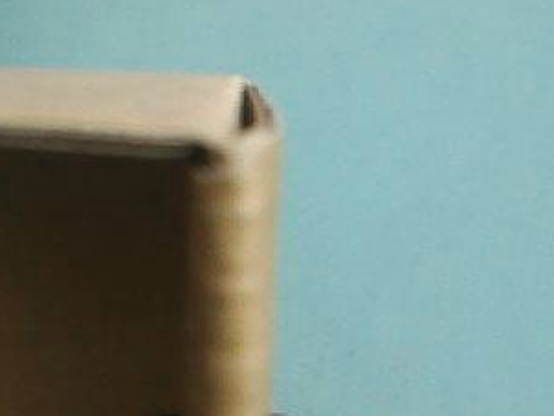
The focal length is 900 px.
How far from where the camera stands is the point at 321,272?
44.9 cm

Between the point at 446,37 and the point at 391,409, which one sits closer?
the point at 391,409

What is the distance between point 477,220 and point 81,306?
0.35 metres

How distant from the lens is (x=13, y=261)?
0.15 meters

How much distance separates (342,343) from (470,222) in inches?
3.88

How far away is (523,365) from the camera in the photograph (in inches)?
18.08

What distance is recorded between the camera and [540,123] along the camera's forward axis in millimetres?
511

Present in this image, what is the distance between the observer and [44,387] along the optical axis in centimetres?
15.9

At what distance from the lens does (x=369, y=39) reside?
503 mm

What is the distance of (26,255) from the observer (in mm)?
155

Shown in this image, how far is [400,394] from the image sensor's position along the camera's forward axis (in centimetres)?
43.8

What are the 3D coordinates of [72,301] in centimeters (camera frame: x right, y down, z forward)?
(-3.6, 1.6, 15.7)

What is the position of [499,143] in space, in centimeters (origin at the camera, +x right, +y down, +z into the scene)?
(11.9, -3.4, 50.0)

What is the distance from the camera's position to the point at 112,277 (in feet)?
0.51

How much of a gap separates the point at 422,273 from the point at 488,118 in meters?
0.10

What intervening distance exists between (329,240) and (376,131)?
0.07 metres

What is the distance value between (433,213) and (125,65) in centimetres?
17.6

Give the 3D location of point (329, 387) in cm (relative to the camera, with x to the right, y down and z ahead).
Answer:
(2.5, 8.6, 43.0)

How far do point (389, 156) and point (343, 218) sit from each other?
1.77 inches
